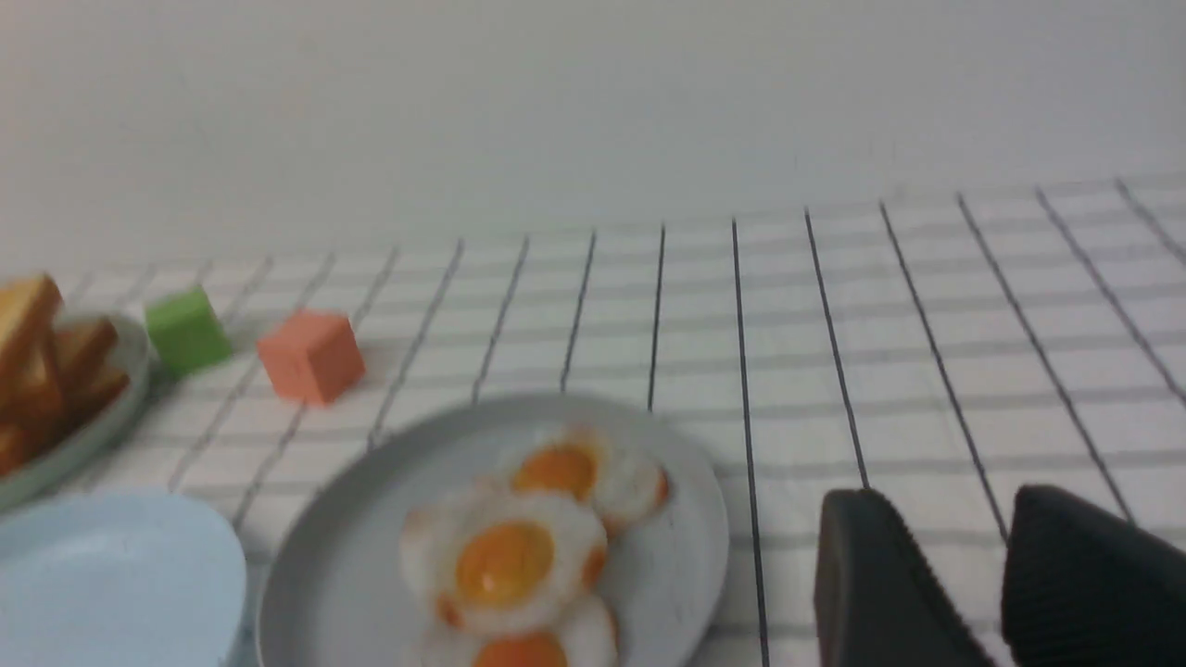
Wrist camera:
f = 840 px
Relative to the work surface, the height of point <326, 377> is 1.5 centimetres.
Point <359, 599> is 0.0 centimetres above the work surface.
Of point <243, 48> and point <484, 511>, point <243, 48> is higher.
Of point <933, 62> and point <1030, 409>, point <1030, 409> is lower.
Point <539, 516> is 1.7 centimetres above the work surface.
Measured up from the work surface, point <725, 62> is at 10.4 centimetres.
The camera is 26.8 centimetres above the work surface.
